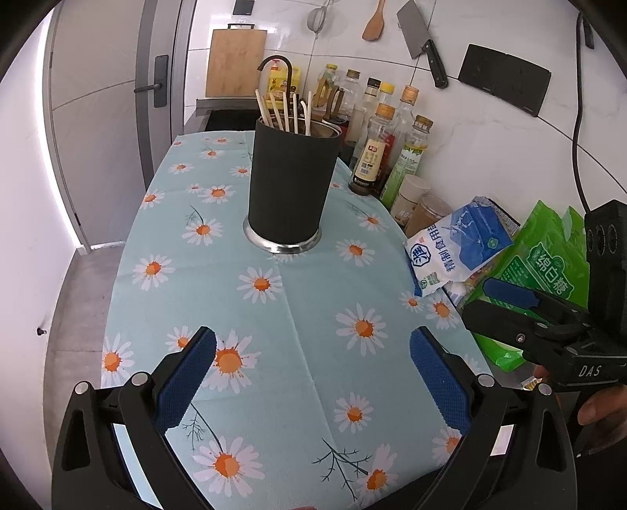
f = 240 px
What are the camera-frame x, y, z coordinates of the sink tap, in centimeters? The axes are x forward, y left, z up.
[82.1, 11.4, 80.8]
